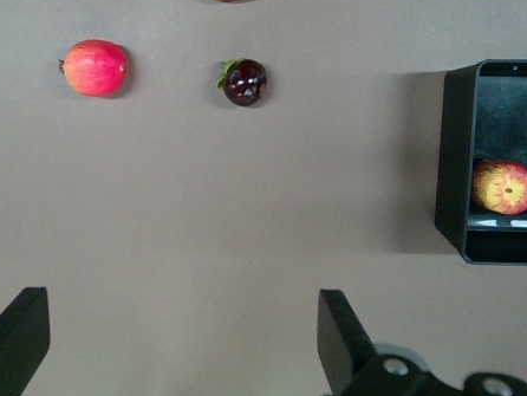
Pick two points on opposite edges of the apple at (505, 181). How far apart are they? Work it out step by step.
Real size ≈ 6.5 cm
Opposite edges: (499, 213), (509, 162)
Apparent size = sqrt((509 - 499)^2 + (213 - 162)^2) = 52 px
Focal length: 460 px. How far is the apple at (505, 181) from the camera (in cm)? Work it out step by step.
Distance from the camera = focal length * real size / apparent size = 460 * 6.5 / 52 = 57.5 cm
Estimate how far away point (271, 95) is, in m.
0.634
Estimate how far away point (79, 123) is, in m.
0.656
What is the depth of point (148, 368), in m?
0.696
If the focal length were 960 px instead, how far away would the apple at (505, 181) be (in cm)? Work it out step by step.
Distance from the camera = focal length * real size / apparent size = 960 * 6.5 / 52 = 120.0 cm
